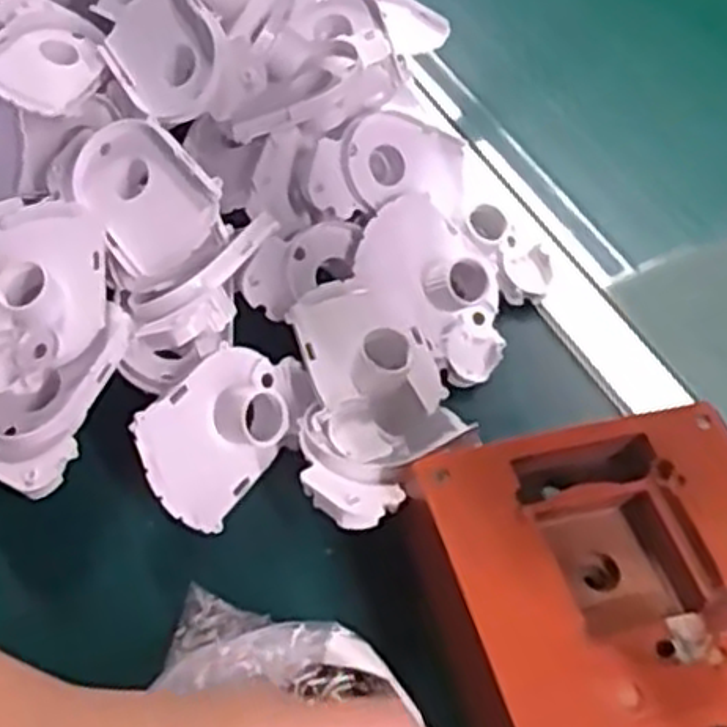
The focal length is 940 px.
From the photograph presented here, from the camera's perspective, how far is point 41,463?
1.401 ft

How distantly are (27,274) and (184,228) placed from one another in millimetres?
85

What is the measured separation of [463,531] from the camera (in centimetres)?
42.5

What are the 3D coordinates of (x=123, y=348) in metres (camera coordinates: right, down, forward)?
(-0.117, -0.007, 0.451)

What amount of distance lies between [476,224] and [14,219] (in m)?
0.260

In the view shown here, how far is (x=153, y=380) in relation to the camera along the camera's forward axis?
0.464 meters

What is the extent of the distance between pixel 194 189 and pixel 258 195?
1.60 inches

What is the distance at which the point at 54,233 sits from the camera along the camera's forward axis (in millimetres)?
467

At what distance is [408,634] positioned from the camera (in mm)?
457

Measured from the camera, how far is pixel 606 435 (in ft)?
1.505

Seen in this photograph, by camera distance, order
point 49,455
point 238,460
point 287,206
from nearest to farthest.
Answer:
1. point 49,455
2. point 238,460
3. point 287,206

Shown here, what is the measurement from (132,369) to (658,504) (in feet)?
0.816

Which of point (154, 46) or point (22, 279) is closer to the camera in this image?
point (22, 279)

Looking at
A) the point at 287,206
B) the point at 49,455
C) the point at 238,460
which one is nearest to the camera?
the point at 49,455

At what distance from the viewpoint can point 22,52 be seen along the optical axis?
0.500 metres

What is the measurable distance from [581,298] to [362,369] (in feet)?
0.578

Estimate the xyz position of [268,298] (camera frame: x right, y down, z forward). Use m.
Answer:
(-0.052, -0.036, 0.505)

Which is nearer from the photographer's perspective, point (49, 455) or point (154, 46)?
point (49, 455)

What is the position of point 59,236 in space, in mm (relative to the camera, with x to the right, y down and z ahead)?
(-157, -64, 466)

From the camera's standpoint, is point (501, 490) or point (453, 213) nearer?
point (501, 490)

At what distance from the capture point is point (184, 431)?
0.451 meters

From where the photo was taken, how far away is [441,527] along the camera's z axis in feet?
1.399

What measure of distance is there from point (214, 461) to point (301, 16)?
10.84 inches
